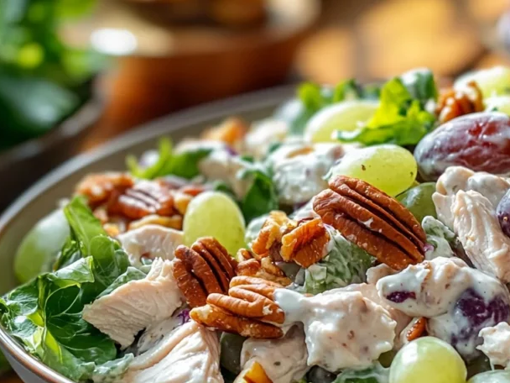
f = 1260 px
<question>Report the depth value at the dressing-coated chicken piece seen at (174, 369).</question>
<answer>35.3 centimetres</answer>
<question>Quick one: depth of the red grape seen at (470, 146)?</question>
<answer>38.4 centimetres</answer>
<question>Distance of the green grape seen at (380, 167) from the lens?</question>
<answer>38.4 centimetres</answer>
<question>What is the distance between the camera and the point at (180, 238)?</question>
<answer>40.9 centimetres</answer>
<question>Now determine: the diced chicken chunk seen at (340, 327) or the leafy green seen at (394, 118), which is farther from the camera?</question>
<answer>the leafy green</answer>
<question>What is the direct line distance between the pecan half seen at (372, 221) and the leafy green seen at (394, 118)?</question>
<answer>6.5 centimetres</answer>
<question>The pecan half seen at (372, 221) is less than 20 centimetres from camera, true?</question>
<answer>no</answer>
<question>farther from camera: the point at (467, 270) than the point at (398, 107)?</question>
<answer>no</answer>
